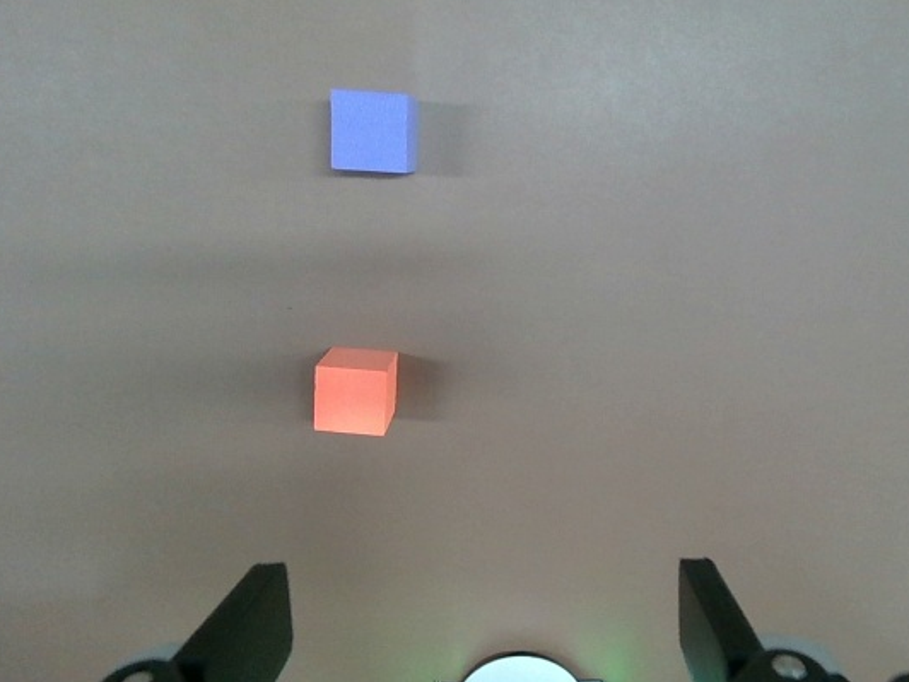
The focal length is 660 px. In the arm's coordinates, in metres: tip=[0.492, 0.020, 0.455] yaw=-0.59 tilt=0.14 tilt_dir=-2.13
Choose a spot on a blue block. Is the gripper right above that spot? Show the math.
Blue block: pixel (375, 123)
Spot straight below the gripper: (509, 268)
Error right in the image ≈ -0.101 m
Error up in the image ≈ 0.125 m
Image right, in the arm's axes = (cos(yaw), sin(yaw)) = (cos(-0.59), sin(-0.59)) = (0.831, -0.556)
Image up, in the arm's axes = (-sin(yaw), cos(yaw)) = (0.556, 0.831)
Move = error right × image right + error up × image up = -0.101 × (0.831, -0.556) + 0.125 × (0.556, 0.831) = (-0.014, 0.160) m
Target = tip + move = (0.492, 0.020) + (-0.014, 0.160) = (0.478, 0.180) m
Distance to move = √((-0.014)² + 0.160²) = 0.161 m
Lined up (within 0.02 m)? 0.161 ≥ 0.02, so no
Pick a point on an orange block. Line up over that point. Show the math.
Orange block: pixel (356, 378)
Spot straight below the gripper: (509, 268)
Error right in the image ≈ -0.132 m
Error up in the image ≈ -0.083 m
Image right, in the arm's axes = (cos(yaw), sin(yaw)) = (cos(-0.59), sin(-0.59)) = (0.831, -0.556)
Image up, in the arm's axes = (-sin(yaw), cos(yaw)) = (0.556, 0.831)
Move = error right × image right + error up × image up = -0.132 × (0.831, -0.556) + (-0.083) × (0.556, 0.831) = (-0.156, 0.004) m
Target = tip + move = (0.492, 0.020) + (-0.156, 0.004) = (0.336, 0.024) m
Distance to move = √((-0.156)² + 0.004²) = 0.156 m
Lined up before the move (within 0.02 m)? 0.156 ≥ 0.02, so no
